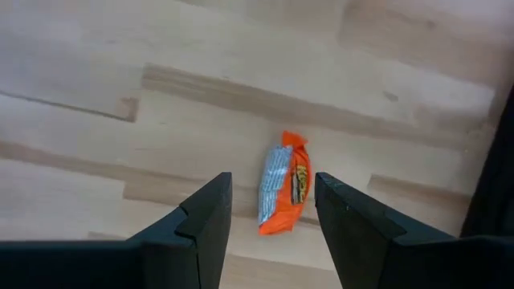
The true width of the orange packet at pixel 283,193 is 1.4 inches.
The maximum extent of the orange packet at pixel 283,193 is roughly 2.9 inches.
In this image, the depth of the orange packet at pixel 283,193 is roughly 7.3 inches.
